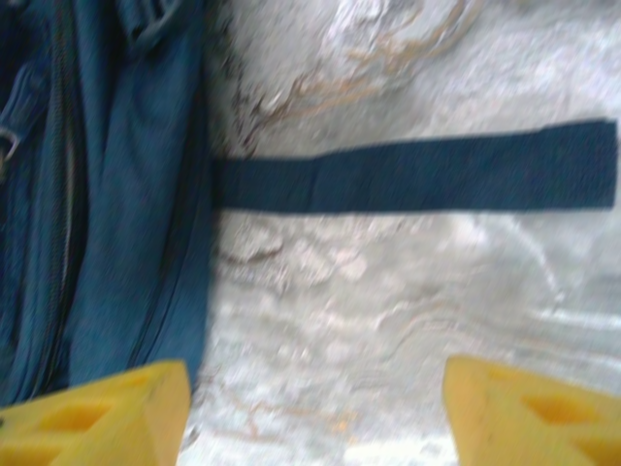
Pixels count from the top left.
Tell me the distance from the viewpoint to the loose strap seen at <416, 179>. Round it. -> approx. 5 inches
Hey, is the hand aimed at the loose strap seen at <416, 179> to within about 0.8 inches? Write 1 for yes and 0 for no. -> 0
